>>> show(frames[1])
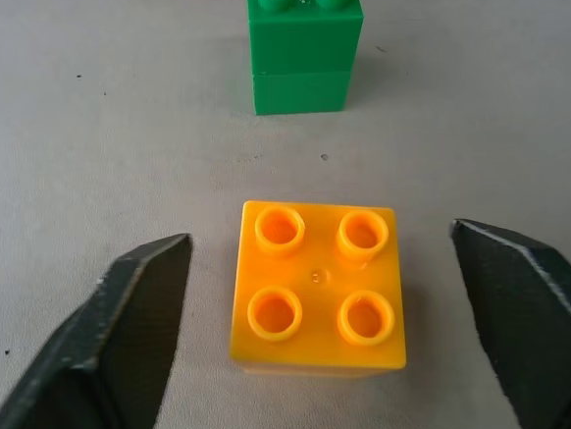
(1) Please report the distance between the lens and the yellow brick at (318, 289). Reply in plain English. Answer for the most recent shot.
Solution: That's 87 millimetres.
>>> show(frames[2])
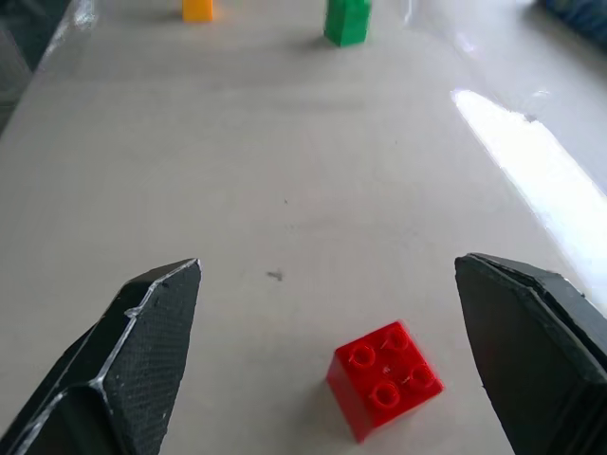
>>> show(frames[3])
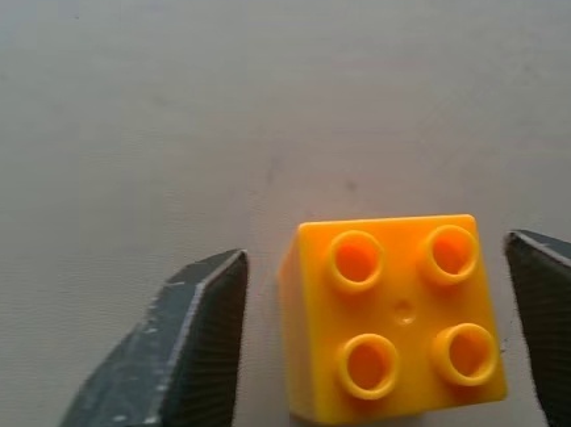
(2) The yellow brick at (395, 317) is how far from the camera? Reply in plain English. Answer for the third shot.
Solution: Somewhere near 89 millimetres.
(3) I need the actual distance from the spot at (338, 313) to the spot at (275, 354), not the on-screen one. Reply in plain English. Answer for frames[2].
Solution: Roughly 36 millimetres in a straight line.
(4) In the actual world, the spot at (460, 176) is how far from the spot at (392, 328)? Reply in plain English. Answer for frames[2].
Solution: 144 millimetres
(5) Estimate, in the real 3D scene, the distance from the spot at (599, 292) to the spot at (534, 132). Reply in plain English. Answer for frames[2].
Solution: Best guess: 135 millimetres.
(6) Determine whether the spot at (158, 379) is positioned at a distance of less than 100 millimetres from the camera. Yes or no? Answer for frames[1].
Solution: Yes
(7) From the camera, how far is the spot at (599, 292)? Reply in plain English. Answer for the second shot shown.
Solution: The camera is 196 millimetres from the spot at (599, 292).
